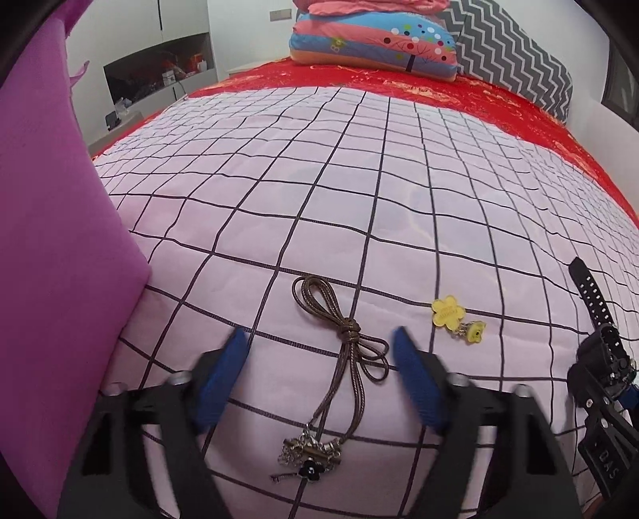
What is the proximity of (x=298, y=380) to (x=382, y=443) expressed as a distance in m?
0.049

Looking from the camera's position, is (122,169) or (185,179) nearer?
(185,179)

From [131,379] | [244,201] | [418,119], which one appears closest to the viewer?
[131,379]

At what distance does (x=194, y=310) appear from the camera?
0.121m

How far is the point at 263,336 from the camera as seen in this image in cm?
11.5

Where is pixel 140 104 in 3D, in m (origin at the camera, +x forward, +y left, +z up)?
(1.014, 1.189, 1.078)

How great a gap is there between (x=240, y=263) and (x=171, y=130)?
1.126 feet

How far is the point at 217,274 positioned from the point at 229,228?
1.46 inches

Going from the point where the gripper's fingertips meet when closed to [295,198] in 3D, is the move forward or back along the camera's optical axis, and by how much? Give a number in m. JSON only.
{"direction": "forward", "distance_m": 0.044}

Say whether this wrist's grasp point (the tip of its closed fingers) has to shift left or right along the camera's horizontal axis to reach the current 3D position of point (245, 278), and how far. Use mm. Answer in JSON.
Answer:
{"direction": "left", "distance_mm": 42}

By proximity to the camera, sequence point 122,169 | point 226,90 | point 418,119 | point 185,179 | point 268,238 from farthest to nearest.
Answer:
point 226,90 > point 418,119 > point 122,169 > point 185,179 > point 268,238

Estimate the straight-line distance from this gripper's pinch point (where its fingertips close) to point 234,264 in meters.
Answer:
0.062

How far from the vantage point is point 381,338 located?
11.6 centimetres

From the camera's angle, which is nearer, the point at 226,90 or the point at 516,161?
the point at 516,161

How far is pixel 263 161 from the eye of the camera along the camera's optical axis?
0.209 meters

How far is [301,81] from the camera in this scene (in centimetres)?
48.3

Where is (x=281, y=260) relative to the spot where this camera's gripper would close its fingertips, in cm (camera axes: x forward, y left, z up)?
(1.0, 2.2, 3.8)

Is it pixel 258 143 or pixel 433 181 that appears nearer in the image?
pixel 433 181

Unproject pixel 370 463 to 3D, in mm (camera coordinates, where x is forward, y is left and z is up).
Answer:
(81, -22, -87)

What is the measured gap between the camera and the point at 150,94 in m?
1.097

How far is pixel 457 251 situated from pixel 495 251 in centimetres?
3.7

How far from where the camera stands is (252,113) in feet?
1.006

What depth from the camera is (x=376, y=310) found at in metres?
0.124

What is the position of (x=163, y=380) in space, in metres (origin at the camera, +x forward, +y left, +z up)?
(0.096, 0.079, -0.058)

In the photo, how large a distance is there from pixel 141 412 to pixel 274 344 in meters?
0.071

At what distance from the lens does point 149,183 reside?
199 mm

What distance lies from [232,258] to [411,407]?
12.8 cm
